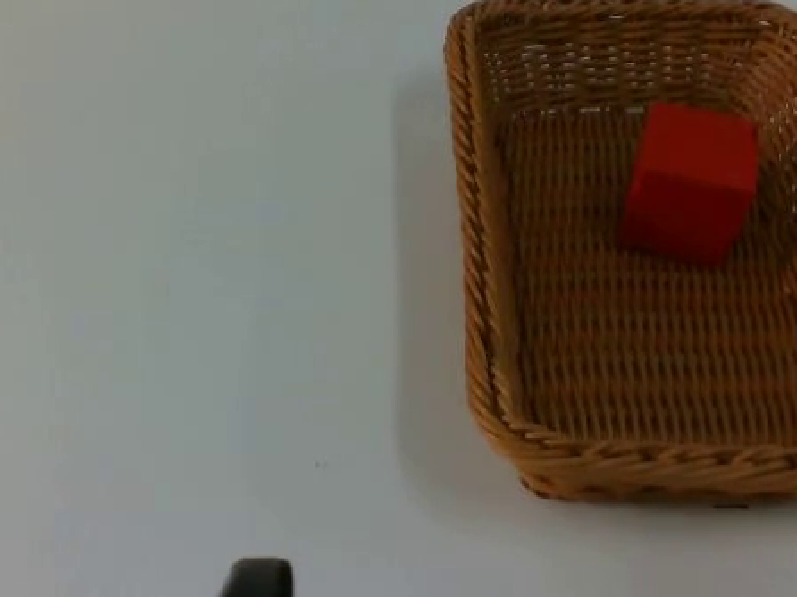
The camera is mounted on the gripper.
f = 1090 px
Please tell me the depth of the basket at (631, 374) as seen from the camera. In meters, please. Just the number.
0.480
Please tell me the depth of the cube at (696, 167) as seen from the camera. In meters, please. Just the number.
0.487
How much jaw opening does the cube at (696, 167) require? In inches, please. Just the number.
2.0
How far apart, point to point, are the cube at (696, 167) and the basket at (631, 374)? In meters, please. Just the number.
0.096
